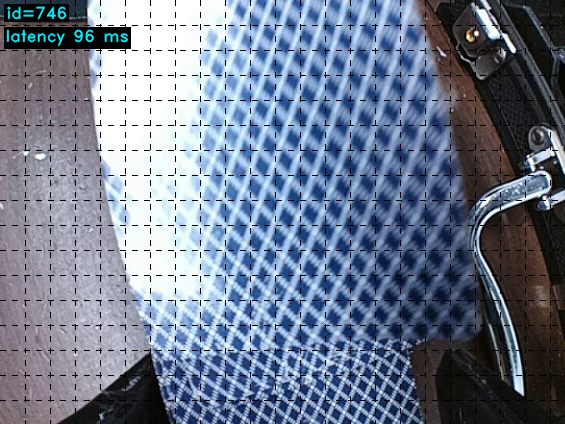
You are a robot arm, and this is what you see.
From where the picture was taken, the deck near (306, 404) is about 7.2 cm away.
